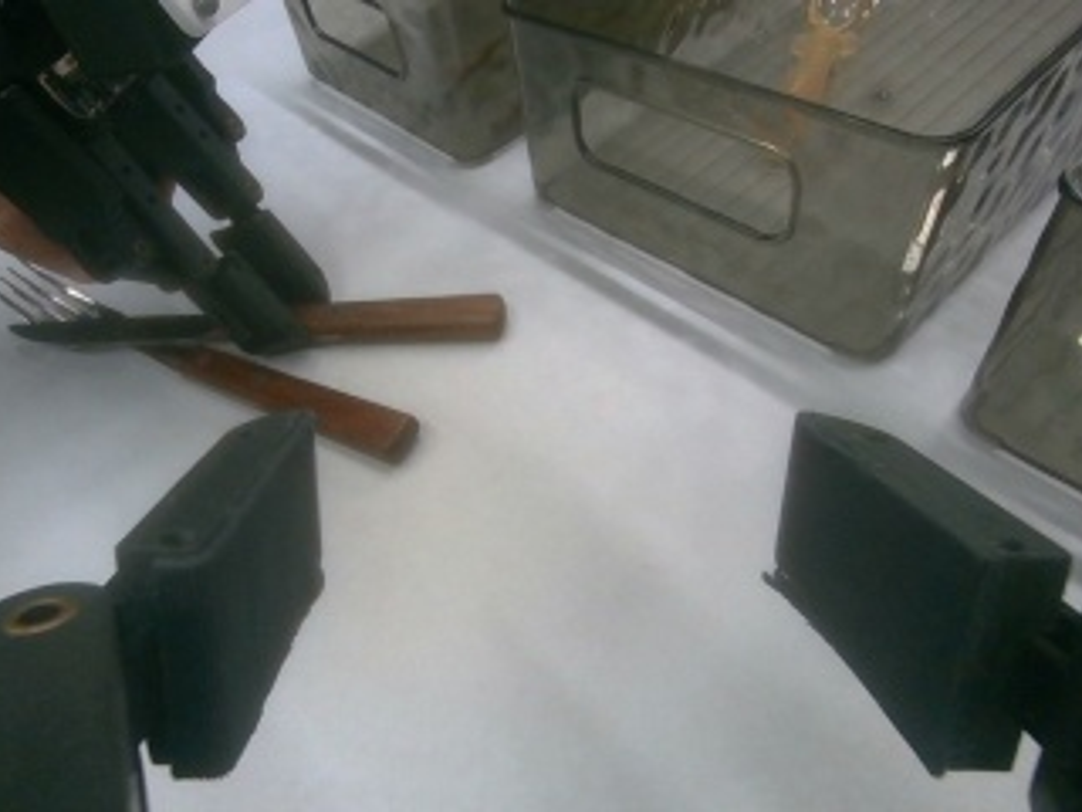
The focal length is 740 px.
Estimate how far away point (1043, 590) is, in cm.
6.6
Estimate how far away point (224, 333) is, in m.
0.270
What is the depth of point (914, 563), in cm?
7.5
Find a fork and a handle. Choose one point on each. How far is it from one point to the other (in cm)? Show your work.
Fork: pixel (356, 421), depth ≈ 22.9 cm
Handle: pixel (444, 316), depth ≈ 25.1 cm
Difference in the image plane ≈ 4.4 cm
Depth difference = 25.1 − 22.9 = 2.2 cm
Distance = √(difference in the image plane² + depth difference²) = √(4.4² + 2.2²) = 4.9 cm
